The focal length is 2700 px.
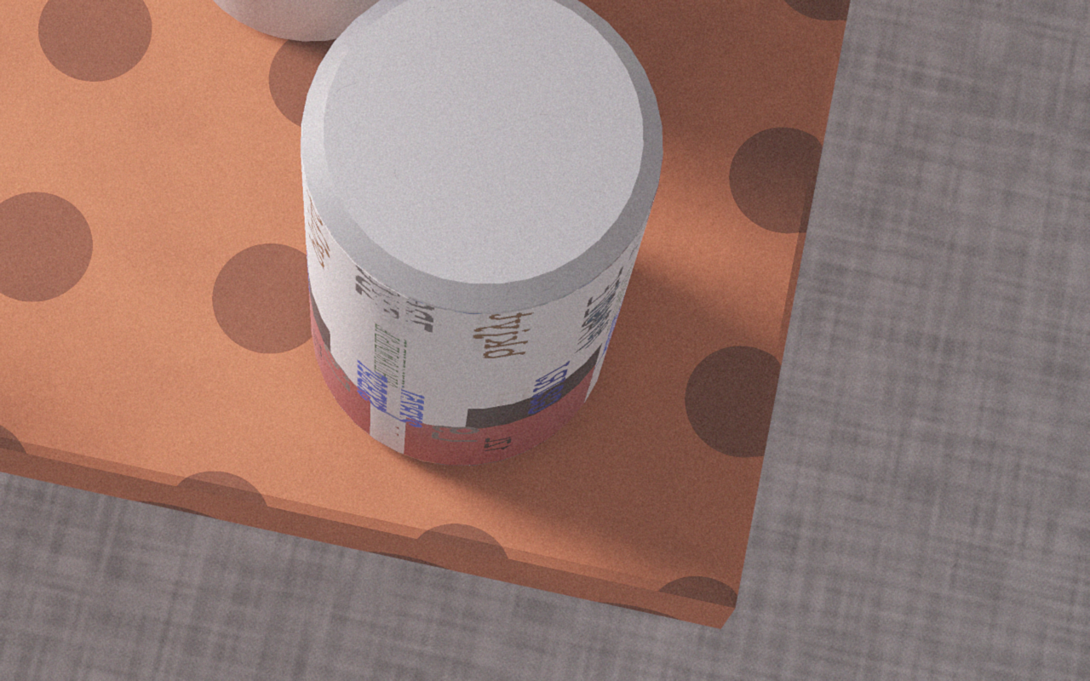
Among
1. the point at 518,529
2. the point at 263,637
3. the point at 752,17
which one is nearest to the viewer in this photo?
the point at 518,529

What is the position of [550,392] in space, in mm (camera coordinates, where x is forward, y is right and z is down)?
(550, 1, 11)

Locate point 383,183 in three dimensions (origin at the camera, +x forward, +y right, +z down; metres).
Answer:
(0.483, -0.029, -0.028)

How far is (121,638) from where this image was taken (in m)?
1.357

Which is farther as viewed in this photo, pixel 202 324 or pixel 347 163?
pixel 202 324

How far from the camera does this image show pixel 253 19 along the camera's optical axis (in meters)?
0.614

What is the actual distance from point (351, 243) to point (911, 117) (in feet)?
3.338

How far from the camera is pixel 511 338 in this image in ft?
1.638

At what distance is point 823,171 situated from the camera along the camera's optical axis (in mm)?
1454

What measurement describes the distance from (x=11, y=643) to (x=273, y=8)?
2.655 ft

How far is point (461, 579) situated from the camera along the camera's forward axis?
1377 millimetres

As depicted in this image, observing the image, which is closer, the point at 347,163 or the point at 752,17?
the point at 347,163

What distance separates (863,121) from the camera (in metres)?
1.464

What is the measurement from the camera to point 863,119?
57.66 inches

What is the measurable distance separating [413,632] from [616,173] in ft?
2.962

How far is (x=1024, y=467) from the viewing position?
4.639 ft

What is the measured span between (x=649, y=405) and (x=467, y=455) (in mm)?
46

